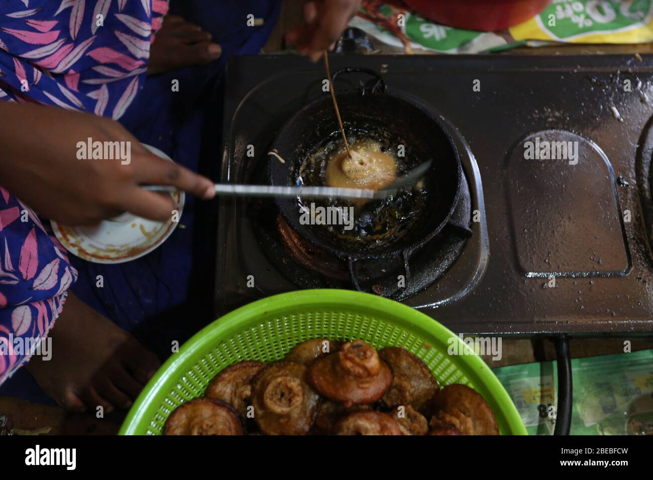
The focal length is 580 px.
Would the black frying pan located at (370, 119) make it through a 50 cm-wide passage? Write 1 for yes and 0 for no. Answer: 1
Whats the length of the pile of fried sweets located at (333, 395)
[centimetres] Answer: ~29.5 cm
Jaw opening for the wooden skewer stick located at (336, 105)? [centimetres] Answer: ~0.3 cm
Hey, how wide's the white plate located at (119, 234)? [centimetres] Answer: ~17.5 cm
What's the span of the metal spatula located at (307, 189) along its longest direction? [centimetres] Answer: ~31.2 cm
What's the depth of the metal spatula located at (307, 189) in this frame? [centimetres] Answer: ~63.7 cm
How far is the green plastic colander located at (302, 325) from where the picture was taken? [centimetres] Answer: ~59.6 cm
